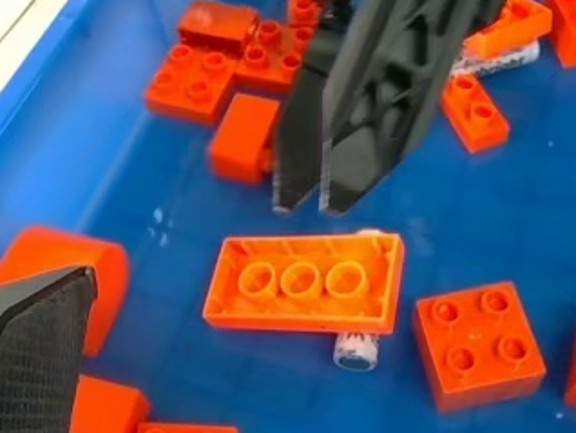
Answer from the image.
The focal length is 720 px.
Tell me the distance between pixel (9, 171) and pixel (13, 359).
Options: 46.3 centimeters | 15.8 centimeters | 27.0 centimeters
15.8 centimeters
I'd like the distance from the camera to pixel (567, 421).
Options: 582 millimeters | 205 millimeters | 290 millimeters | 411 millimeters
205 millimeters
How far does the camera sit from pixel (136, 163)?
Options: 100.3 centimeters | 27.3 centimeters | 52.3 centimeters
27.3 centimeters
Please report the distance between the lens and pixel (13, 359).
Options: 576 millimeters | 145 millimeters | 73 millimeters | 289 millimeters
73 millimeters
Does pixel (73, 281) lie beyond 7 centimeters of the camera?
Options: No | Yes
Yes
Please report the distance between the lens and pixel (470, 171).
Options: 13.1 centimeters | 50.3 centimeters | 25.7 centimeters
25.7 centimeters
